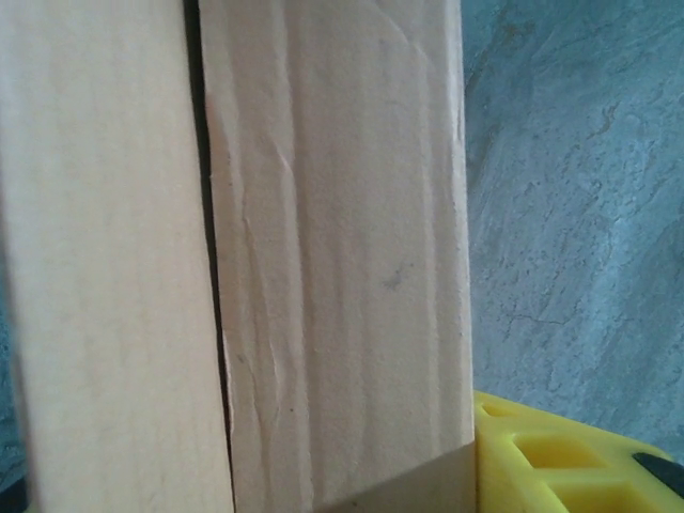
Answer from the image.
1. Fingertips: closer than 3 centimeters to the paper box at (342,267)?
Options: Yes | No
No
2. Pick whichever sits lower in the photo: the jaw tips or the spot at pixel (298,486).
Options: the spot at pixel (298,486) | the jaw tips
the spot at pixel (298,486)
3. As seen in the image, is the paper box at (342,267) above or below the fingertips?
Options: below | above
above
